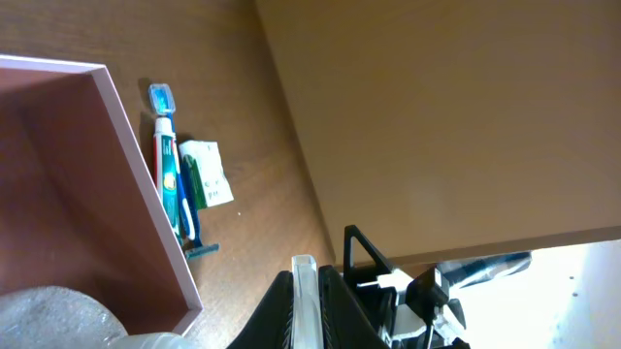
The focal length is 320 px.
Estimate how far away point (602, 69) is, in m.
0.68
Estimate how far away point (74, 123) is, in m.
0.22
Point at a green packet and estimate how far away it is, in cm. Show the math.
Position in the image: (201, 160)
Edges: (193, 141), (213, 206)
Span in the image = √((213 - 193)² + (206 - 141)²) = 68 px
Real span ≈ 8.5 cm
Depth = focal length × real span / span in the image = 320 × 8.5 / 68 = 40.0 cm
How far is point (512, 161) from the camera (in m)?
0.77
